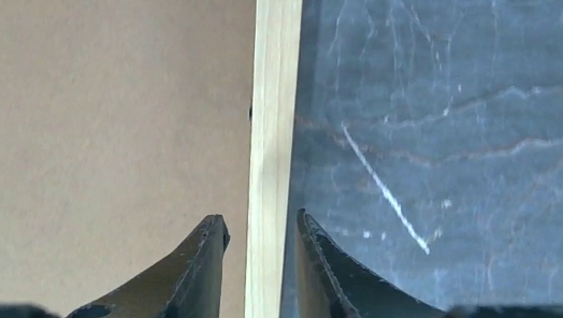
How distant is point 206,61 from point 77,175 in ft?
0.244

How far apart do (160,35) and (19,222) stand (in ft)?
0.353

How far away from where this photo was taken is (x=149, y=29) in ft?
0.557

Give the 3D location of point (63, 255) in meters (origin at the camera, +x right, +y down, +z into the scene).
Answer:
(-0.100, 0.044, 0.207)

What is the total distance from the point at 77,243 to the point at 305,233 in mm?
130

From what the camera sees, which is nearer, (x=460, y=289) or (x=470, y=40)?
(x=470, y=40)

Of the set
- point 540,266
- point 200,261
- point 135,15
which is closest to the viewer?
point 200,261

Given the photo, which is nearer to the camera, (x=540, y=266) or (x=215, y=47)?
(x=215, y=47)

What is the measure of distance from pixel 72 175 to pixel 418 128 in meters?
0.143

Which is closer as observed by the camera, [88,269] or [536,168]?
[536,168]

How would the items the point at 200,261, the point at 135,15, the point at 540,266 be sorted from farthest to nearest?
the point at 540,266, the point at 135,15, the point at 200,261

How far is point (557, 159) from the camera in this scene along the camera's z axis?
0.604ft

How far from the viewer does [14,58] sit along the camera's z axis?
0.175 meters

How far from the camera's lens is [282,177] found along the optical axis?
0.188 meters

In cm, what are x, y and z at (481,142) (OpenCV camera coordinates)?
(7.8, -0.6, 18.3)

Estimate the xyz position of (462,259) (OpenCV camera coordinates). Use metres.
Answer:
(0.078, 0.044, 0.203)

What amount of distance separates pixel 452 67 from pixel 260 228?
3.84 inches

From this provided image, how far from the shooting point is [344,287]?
8.5cm

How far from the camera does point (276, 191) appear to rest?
0.623ft

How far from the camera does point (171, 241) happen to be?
20.2 centimetres

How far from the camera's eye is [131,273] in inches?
8.23

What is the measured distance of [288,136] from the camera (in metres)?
0.184

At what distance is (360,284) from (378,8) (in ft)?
0.370
